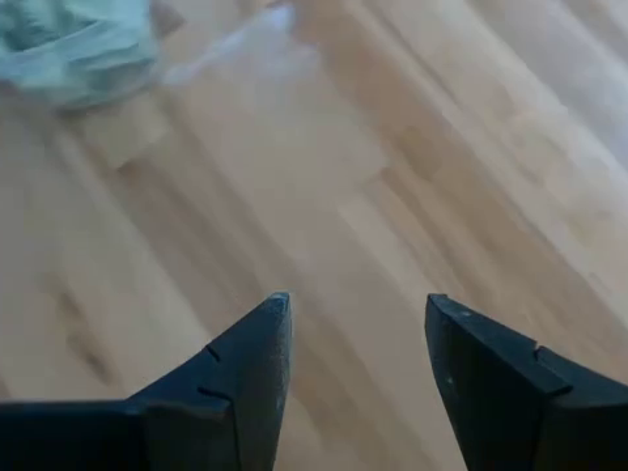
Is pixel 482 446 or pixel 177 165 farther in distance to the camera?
pixel 177 165

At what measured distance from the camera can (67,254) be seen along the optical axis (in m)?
0.217

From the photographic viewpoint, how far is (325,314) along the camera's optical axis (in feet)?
0.684

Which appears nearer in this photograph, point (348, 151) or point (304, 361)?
point (304, 361)

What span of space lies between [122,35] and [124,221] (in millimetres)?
91

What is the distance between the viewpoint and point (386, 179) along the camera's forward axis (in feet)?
0.726

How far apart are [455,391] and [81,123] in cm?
23.2

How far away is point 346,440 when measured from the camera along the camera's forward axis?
197 mm

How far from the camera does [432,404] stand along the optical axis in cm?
19.9

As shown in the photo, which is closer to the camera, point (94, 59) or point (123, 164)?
point (94, 59)

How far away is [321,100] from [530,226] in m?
0.129

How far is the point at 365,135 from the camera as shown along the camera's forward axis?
22.6cm

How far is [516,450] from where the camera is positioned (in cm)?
6.6

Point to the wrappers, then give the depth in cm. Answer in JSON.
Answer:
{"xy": [29, 52], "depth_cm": 20.3}

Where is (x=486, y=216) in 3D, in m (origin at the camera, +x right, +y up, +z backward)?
(0.089, 0.010, -0.216)

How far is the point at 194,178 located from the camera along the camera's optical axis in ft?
0.734

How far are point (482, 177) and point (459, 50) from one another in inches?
2.95

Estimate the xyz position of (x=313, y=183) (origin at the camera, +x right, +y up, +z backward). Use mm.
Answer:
(0, 27, -222)
